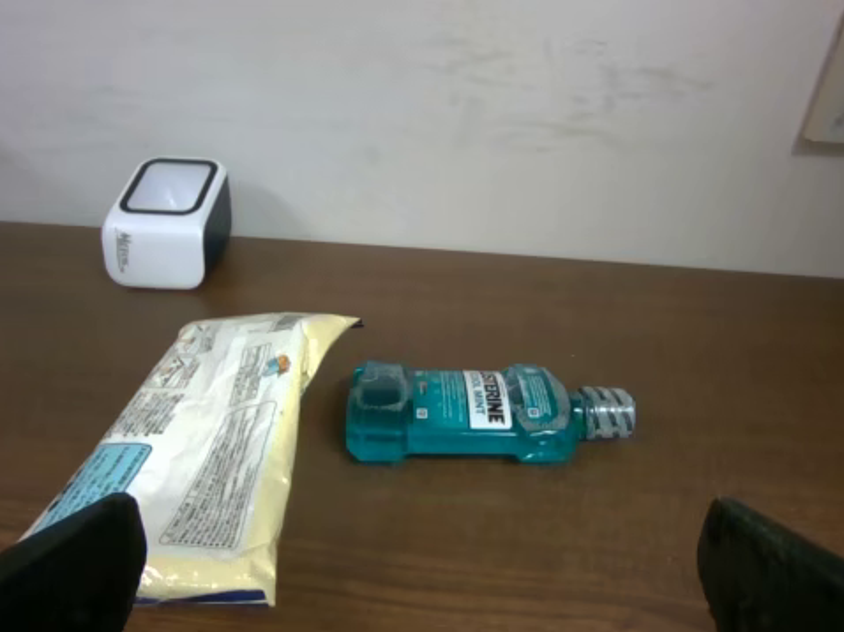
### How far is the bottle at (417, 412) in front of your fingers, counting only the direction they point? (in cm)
Estimated 20.6 centimeters.

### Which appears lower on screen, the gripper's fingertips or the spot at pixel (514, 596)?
In the image, the spot at pixel (514, 596) appears lower than the gripper's fingertips.

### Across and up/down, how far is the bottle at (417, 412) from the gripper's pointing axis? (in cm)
Move 0.2 centimeters left and 11.7 centimeters down.

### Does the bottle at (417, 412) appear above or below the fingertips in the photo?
In the photo, the bottle at (417, 412) is above the fingertips.

